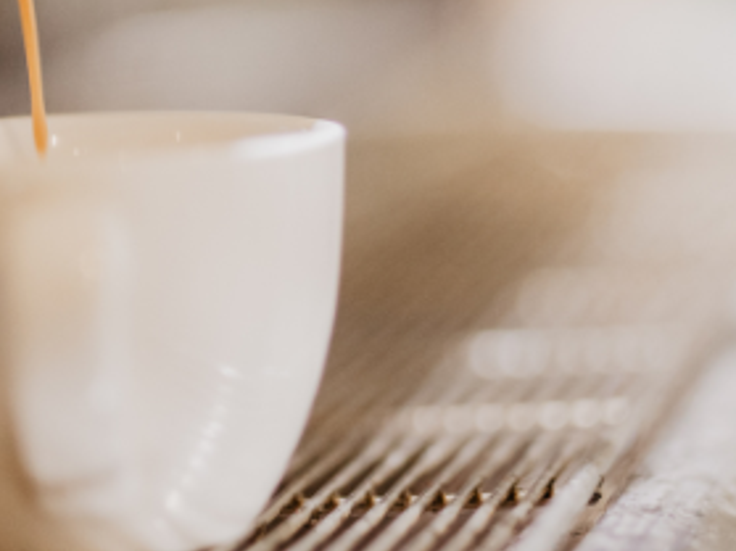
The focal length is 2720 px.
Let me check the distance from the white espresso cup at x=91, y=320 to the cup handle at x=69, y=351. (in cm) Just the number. 0.4
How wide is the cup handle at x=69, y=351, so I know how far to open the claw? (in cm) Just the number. 1.4
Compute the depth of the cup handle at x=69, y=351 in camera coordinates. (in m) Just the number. 0.321
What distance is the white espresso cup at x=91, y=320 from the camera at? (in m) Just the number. 0.321
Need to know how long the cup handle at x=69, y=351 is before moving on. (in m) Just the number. 0.037
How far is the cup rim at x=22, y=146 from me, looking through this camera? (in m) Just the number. 0.364
